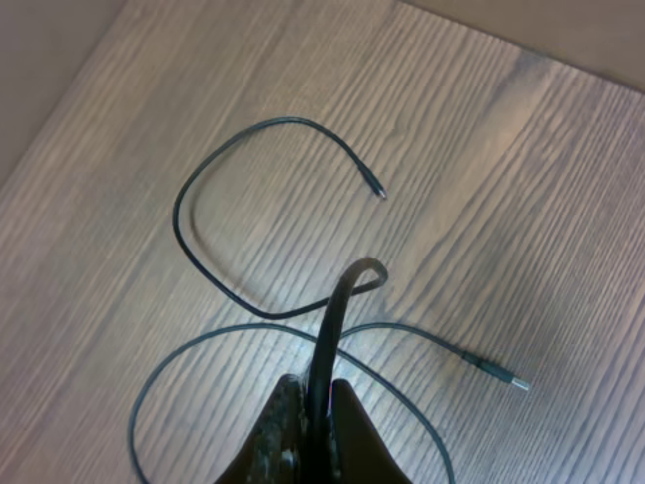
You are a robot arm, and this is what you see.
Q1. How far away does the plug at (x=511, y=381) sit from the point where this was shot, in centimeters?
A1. 32.4 centimeters

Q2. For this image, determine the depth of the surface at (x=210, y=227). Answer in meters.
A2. 0.387 meters

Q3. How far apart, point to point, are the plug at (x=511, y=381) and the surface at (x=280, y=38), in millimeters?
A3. 360 millimeters

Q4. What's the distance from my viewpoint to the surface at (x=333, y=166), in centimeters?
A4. 38.0 centimeters

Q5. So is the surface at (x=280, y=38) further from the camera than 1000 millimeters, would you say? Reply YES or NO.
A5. NO

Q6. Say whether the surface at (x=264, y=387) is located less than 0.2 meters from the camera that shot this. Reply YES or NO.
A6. NO

